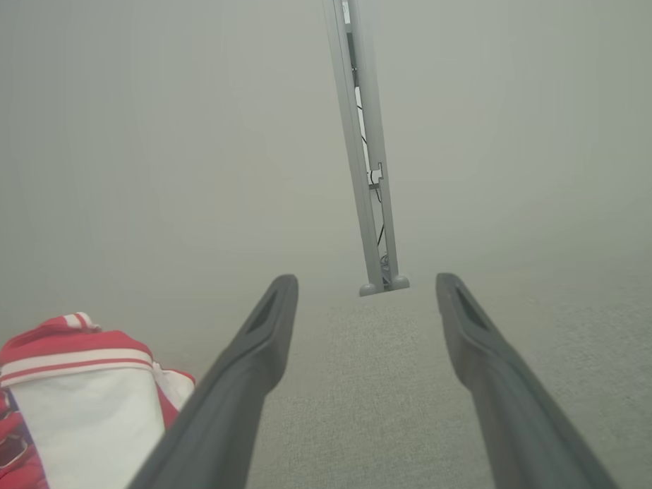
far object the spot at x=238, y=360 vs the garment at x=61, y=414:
garment at x=61, y=414
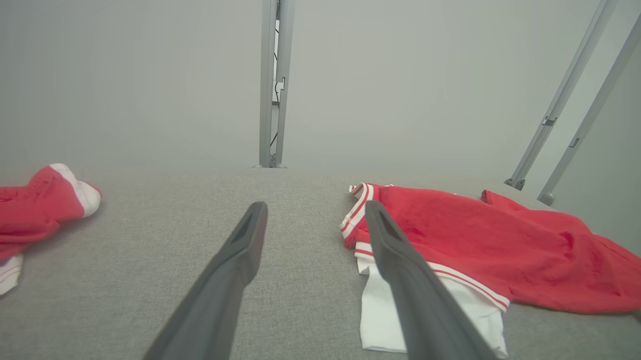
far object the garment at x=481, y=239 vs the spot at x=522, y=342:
garment at x=481, y=239
